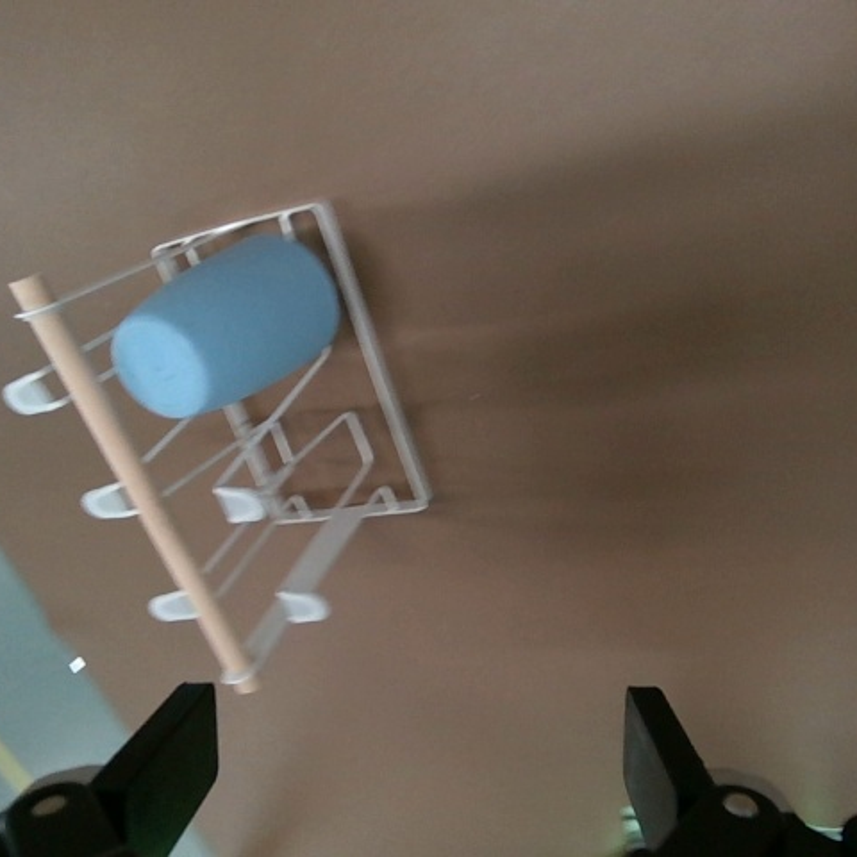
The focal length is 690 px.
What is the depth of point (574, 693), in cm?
58.3
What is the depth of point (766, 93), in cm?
33.7
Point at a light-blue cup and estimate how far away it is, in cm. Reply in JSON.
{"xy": [232, 331], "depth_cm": 33.8}
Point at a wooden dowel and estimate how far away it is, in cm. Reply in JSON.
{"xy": [133, 482], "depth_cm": 33.9}
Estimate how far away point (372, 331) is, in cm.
45.8
